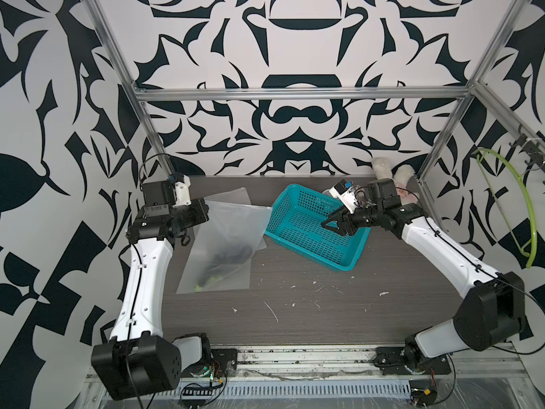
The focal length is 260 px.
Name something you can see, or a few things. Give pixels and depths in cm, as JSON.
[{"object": "green tube hoop", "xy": [485, 150], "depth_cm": 84.7}]
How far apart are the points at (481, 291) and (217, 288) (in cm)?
73.3
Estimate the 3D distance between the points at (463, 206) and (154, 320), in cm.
106.3
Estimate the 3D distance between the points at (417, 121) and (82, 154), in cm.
115.3
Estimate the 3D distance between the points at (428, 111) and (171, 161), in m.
1.097
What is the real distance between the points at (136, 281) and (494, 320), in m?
0.600
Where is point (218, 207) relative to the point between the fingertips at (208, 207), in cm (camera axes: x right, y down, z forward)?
2.8, -0.1, 1.6
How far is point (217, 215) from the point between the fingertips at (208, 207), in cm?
4.8
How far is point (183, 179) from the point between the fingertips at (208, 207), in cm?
11.9
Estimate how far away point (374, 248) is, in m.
0.990
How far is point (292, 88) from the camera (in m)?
0.935
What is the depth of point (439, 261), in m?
0.516
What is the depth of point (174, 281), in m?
0.821
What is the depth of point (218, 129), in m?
1.072
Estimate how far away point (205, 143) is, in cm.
112.0
